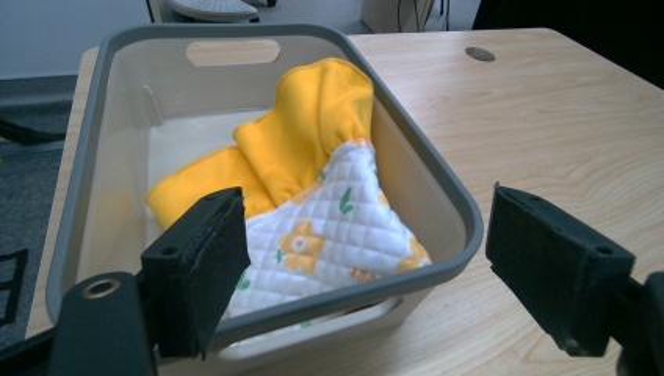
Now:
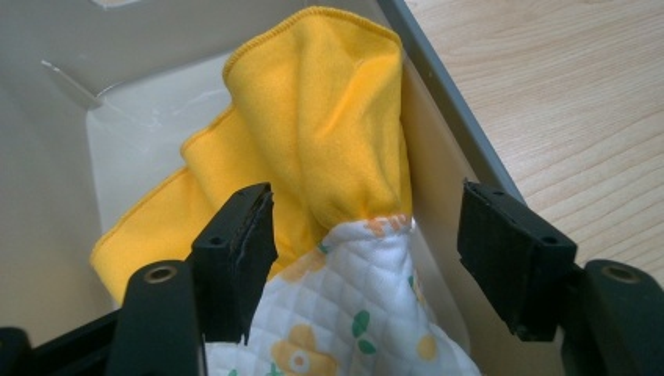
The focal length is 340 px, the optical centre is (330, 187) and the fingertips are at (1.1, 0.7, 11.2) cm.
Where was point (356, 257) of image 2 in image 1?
[346, 162]
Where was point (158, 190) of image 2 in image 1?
[210, 155]
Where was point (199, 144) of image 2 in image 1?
[247, 129]
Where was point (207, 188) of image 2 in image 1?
[248, 152]
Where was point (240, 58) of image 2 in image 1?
[287, 76]
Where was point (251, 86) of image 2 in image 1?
[293, 89]
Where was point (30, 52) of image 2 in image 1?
[139, 78]
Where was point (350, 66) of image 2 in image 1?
[347, 87]
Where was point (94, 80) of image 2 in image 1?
[167, 108]
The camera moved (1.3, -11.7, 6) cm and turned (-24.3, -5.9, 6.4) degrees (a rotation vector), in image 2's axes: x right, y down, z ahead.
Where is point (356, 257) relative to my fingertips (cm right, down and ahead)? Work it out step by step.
In image 1: (346, 162)
Lens distortion: small
Corrected for the turn = (346, 162) rotated by (24.3, 5.9, -6.4) degrees = (374, -3)
Shift in y = -3 - 257 = -260 px
Pixels from centre = -3 - 187 = -190 px
Depth = (focal length * move down - pixels from centre * move ahead) / shift = (340 * (-11.7) - (-190) * 6) / (-260) = (-3978 - (-1140)) / (-260) = -2838 / (-260) = 10.9 cm
Right of the camera = (x - centre x) * depth / focal length = (356 - 330) * 10.9 / 340 = 0.8 cm
Down from the camera = (y - centre y) * depth / focal length = (257 - 187) * 10.9 / 340 = 2.2 cm
From the fingertips = (right, down, depth) - fingertips = (0.8, 2.2, 10.9) - (1.1, 0.7, 11.2) = (-0.3, 1.5, -0.3) cm
Would closing now pinch that exact spot? maybe
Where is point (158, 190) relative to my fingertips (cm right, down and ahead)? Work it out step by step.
In image 1: (210, 155)
Lens distortion: small
Corrected for the turn = (210, 155) rotated by (24.3, 5.9, -6.4) degrees = (224, 12)
Shift in y = 12 - 190 = -178 px
Pixels from centre = 12 - 187 = -175 px
Depth = (focal length * move down - pixels from centre * move ahead) / shift = (340 * (-11.7) - (-175) * 6) / (-178) = (-3978 - (-1050)) / (-178) = -2928 / (-178) = 16.4 cm
Right of the camera = (x - centre x) * depth / focal length = (158 - 330) * 16.4 / 340 = -8.3 cm
Down from the camera = (y - centre y) * depth / focal length = (190 - 187) * 16.4 / 340 = 0.1 cm
From the fingertips = (right, down, depth) - fingertips = (-8.3, 0.1, 16.4) - (1.1, 0.7, 11.2) = (-9.4, -0.6, 5.2) cm
Would closing now pinch that exact spot? no
